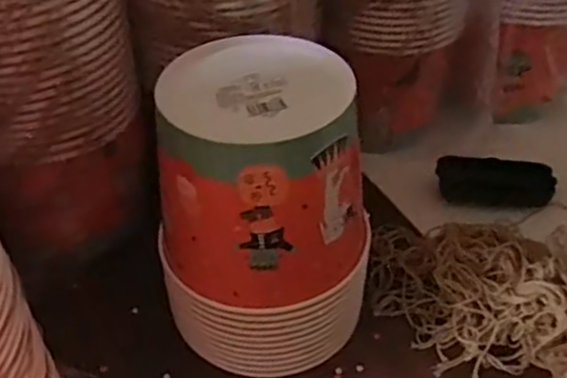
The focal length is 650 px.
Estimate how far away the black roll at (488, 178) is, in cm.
63.2
